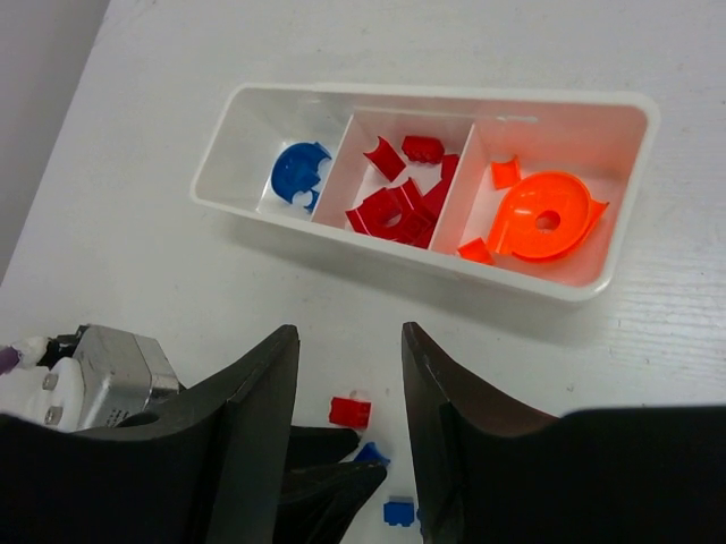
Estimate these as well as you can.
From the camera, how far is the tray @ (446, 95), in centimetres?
Depth: 24.2 centimetres.
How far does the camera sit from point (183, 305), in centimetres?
Approximately 38.8 centimetres.
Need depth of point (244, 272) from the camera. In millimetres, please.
About 364 millimetres from the camera.
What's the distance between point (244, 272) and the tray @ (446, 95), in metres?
Around 0.210 metres.
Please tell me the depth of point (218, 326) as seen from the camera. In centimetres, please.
Its depth is about 36.1 centimetres.
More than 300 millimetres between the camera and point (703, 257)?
no
